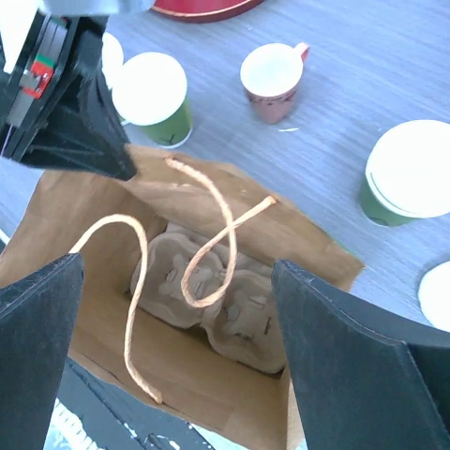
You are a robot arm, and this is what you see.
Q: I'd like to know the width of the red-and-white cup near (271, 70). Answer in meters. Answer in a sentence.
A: From the image, the width of the red-and-white cup near (271, 70) is estimated at 0.071 m.
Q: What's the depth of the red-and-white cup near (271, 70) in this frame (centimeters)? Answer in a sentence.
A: The camera is separated from the red-and-white cup near (271, 70) by 42.8 cm.
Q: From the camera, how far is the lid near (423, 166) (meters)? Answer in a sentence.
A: Seen from the camera, the lid near (423, 166) lies at a depth of 0.327 m.
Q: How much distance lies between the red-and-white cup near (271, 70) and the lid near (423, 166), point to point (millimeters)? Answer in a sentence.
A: The direct distance between the red-and-white cup near (271, 70) and the lid near (423, 166) works out to 198 mm.
